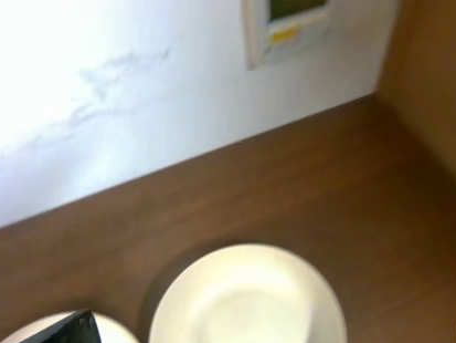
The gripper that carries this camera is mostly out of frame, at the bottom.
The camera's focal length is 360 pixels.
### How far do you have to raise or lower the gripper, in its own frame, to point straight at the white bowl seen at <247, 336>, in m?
The up/down move of the end effector in its own frame that lines it up with the white bowl seen at <247, 336> is 0.247 meters down.

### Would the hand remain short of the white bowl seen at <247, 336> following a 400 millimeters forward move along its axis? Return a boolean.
false

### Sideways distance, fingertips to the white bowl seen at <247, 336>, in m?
Roughly 0.028 meters to the left for the white bowl seen at <247, 336>.

